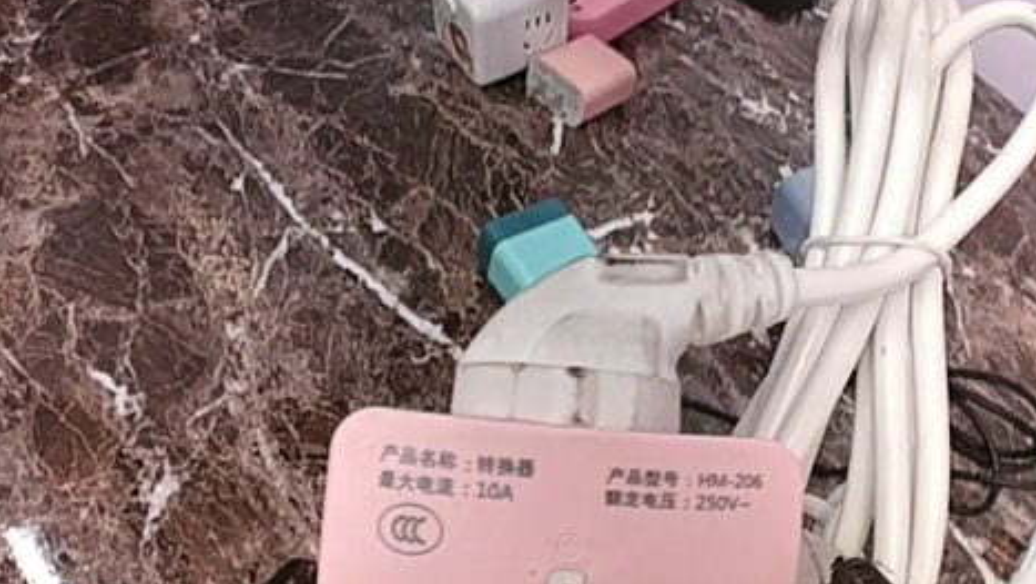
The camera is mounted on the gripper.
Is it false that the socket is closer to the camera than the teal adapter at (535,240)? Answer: no
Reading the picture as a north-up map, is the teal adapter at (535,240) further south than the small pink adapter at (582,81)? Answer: yes
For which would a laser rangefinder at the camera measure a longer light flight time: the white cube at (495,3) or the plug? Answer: the white cube
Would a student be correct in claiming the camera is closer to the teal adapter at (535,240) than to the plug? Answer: no
